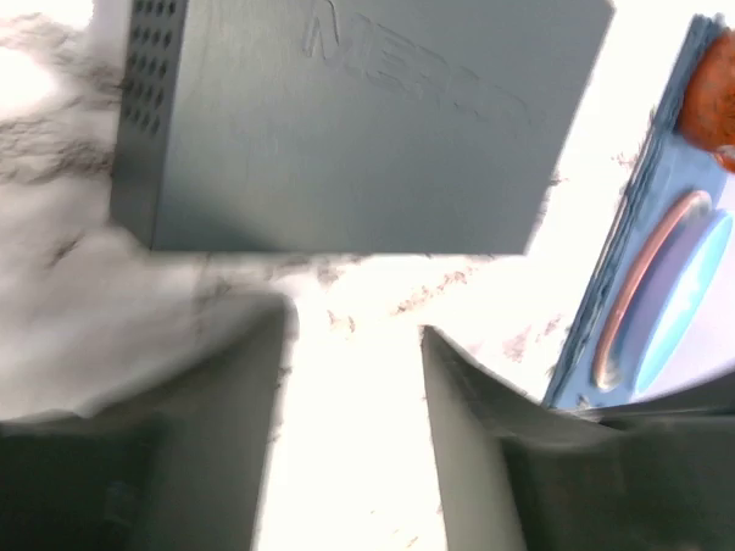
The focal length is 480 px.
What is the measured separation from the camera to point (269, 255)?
4.28 inches

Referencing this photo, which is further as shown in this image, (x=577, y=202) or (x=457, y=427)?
(x=577, y=202)

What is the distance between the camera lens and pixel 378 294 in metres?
0.184

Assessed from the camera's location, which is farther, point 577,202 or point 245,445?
point 577,202

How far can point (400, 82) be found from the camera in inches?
4.51

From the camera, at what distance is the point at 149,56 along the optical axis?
8.8cm

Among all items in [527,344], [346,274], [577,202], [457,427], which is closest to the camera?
[457,427]

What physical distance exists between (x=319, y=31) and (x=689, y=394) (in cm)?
21.1

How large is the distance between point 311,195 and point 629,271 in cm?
35.7

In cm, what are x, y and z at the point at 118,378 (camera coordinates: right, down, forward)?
(-6.4, 2.7, 12.3)

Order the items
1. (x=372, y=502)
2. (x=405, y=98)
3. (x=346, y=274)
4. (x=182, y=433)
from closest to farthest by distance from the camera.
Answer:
(x=182, y=433), (x=405, y=98), (x=346, y=274), (x=372, y=502)

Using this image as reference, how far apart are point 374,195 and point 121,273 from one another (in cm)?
6.5

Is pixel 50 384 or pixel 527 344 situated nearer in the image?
pixel 50 384

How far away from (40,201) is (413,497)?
10.22 inches

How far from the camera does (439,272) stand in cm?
20.8

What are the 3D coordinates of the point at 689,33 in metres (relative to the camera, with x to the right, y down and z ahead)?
(0.203, -0.152, 0.297)

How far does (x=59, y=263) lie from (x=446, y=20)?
107 millimetres

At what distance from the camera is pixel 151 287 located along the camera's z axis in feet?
0.392

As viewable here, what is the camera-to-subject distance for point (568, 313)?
0.352 m

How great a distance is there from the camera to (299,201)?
0.354ft

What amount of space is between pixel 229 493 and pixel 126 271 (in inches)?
2.29

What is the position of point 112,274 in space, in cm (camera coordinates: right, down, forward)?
(-6.0, 0.0, 11.1)

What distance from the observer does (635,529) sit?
3.8 cm
